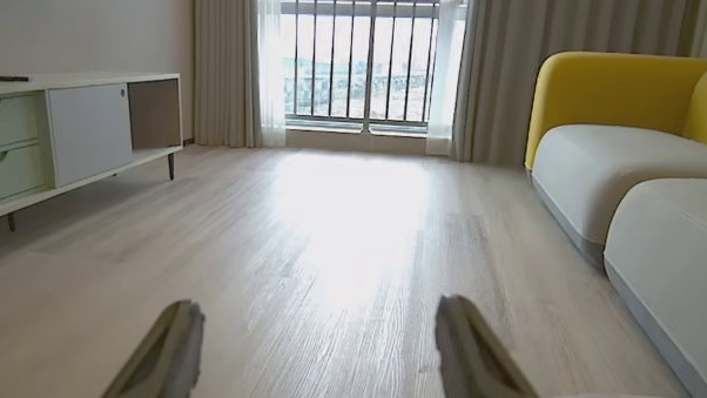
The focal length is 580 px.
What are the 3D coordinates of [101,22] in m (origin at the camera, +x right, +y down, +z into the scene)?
(-1.150, -0.801, 2.610)

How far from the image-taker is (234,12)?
11.518 ft

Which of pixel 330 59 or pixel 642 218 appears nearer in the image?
pixel 642 218

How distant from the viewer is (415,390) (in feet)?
3.684

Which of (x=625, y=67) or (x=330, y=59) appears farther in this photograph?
(x=330, y=59)

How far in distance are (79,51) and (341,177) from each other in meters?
1.332

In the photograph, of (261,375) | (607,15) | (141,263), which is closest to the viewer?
(261,375)

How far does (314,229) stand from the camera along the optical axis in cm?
208.8

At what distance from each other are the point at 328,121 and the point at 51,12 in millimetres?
1920

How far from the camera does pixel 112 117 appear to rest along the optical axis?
6.790 ft

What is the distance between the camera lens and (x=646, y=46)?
3457mm

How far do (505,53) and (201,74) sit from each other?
1.845 metres

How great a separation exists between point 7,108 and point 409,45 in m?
2.627

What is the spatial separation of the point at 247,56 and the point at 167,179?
1.174m

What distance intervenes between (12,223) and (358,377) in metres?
1.431

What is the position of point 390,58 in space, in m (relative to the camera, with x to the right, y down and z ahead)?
(0.226, -0.884, 3.758)

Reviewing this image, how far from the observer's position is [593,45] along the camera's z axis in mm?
3489

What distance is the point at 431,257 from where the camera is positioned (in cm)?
184.5

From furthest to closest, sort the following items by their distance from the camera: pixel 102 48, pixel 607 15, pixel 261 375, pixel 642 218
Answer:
pixel 607 15 > pixel 102 48 > pixel 642 218 > pixel 261 375

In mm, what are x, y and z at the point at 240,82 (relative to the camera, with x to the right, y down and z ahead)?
(-708, -714, 3610)

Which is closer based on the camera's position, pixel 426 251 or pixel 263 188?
pixel 426 251

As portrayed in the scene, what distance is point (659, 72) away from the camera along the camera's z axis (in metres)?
2.602

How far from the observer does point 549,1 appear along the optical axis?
135.96 inches
